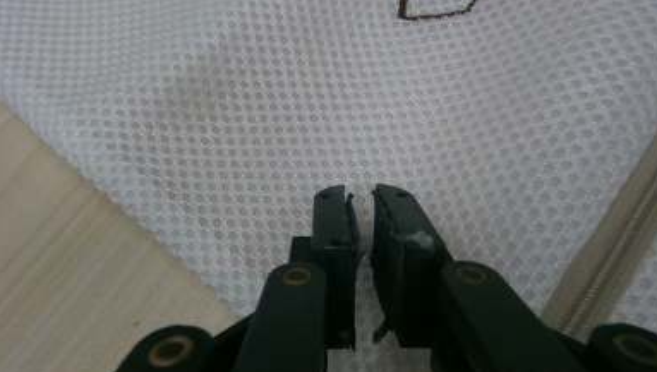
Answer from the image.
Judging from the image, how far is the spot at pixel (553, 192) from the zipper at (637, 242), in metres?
About 0.026 m apart.
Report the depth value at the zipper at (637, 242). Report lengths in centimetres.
Close to 10.6 cm.
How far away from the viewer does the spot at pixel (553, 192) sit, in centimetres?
Looks like 11.3 cm.
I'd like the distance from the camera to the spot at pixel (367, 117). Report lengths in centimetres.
Around 13.5 cm.
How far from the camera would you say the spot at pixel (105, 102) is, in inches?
I'd say 5.5 in.
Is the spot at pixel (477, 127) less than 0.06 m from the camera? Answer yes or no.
No.
